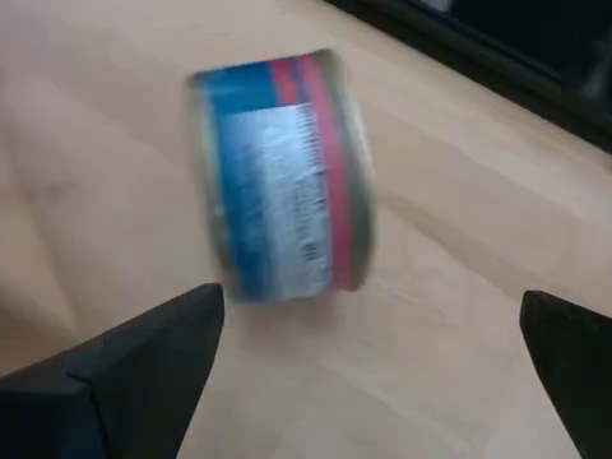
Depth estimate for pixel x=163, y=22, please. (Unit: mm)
245 millimeters.
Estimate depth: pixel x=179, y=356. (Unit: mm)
84 millimeters.
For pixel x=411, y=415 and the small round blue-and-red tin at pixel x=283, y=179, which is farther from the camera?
Pixel x=411, y=415.
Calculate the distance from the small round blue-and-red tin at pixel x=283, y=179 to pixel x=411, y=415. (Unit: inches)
4.2 inches.
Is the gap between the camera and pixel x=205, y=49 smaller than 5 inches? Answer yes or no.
No.
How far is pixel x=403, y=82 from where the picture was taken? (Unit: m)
0.249 meters.
